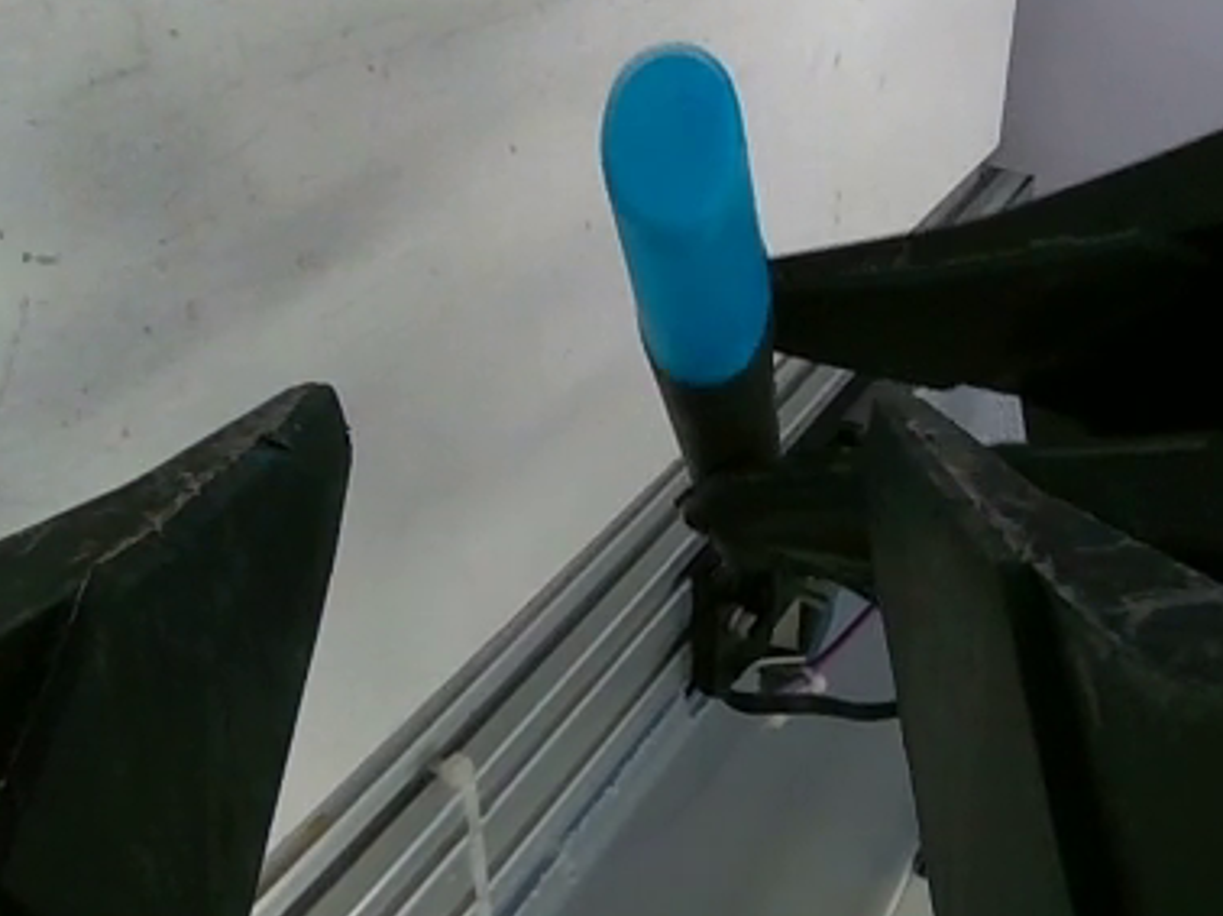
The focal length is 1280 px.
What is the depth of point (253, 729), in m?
0.12
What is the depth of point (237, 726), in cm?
11.5
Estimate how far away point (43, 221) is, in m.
0.20
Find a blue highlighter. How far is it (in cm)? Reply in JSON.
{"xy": [674, 144], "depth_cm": 13.5}
